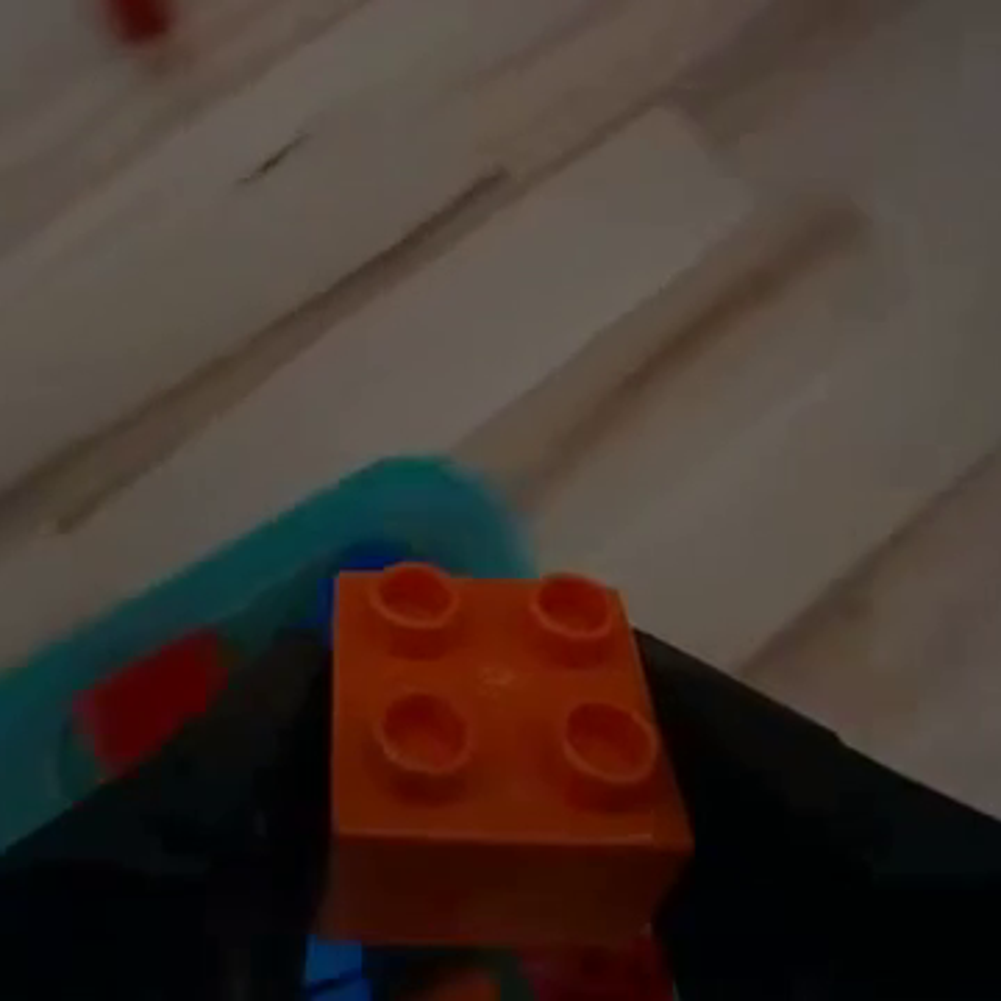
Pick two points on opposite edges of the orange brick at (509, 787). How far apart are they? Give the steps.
Actual span ≈ 3.5 cm
Endpoints: (503, 945), (519, 579)
Apparent span = √((519 - 503)² + (945 - 579)²) = 366 px
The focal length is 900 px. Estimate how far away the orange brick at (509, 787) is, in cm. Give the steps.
Depth = focal length · actual span / apparent span = 900 · 3.5 / 366 = 8.6 cm
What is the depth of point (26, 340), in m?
0.23
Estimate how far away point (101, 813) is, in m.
0.06
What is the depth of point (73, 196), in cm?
23.9
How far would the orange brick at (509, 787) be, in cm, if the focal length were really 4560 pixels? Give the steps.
Depth = focal length · actual span / apparent span = 4560 · 3.5 / 366 = 43.6 cm
